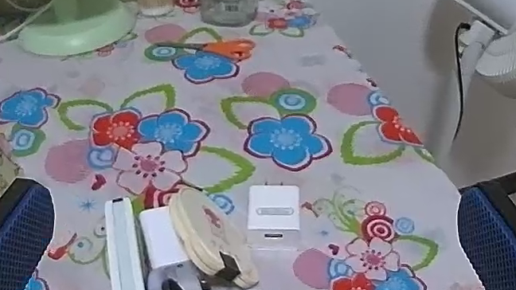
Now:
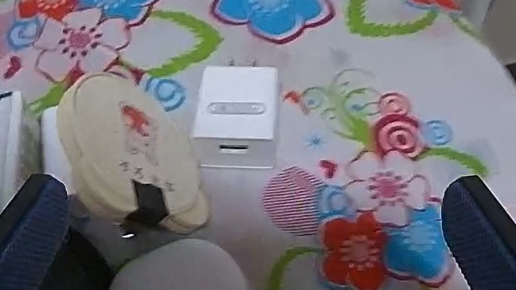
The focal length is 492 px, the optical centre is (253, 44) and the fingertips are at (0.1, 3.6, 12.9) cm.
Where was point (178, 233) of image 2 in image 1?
[242, 287]
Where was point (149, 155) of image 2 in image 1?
[224, 239]
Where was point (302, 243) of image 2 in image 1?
out of view
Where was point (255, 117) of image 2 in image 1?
[287, 217]
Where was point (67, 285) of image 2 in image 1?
out of view
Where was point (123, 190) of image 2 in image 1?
[214, 258]
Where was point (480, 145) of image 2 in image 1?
[435, 232]
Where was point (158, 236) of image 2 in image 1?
out of view
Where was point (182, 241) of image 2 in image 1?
out of view
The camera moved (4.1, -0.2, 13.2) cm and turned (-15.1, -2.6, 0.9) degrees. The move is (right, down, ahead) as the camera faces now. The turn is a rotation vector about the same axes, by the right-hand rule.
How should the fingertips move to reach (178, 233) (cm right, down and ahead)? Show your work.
In image 1: (242, 287)
Lens distortion: too large to triangulate
Estimated depth: about 19.9 cm
Right of the camera: about -3.2 cm
Down from the camera: about 8.1 cm
Offset = (right, down, depth) - fingertips = (-3.2, 8.1, 19.9) - (0.1, 3.6, 12.9) = (-3.3, 4.5, 7.0) cm
Would the fingertips close on that exact spot? no
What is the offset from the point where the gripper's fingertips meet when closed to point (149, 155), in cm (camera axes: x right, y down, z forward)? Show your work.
In image 1: (224, 239)
Lens distortion: large, but it mostly cancels out here
Corrected for the turn = (224, 239) rotated by (15.1, 2.6, -0.9) degrees = (250, 100)
Shift in x = 250 - 149 = 101 px
Pixels from centre = 250 - 253 = -3 px
Depth = (focal length * move right - pixels from centre * move ahead) / shift = (492 * 4.1 - (-3) * 13.2) / 101 = (2017.2 - (-39.6)) / 101 = 2056.8 / 101 = 20.4 cm
Right of the camera: about -4.5 cm
Down from the camera: about 4.8 cm
Offset = (right, down, depth) - fingertips = (-4.5, 4.8, 20.4) - (0.1, 3.6, 12.9) = (-4.6, 1.2, 7.5) cm
Would the fingertips close on that exact spot? no
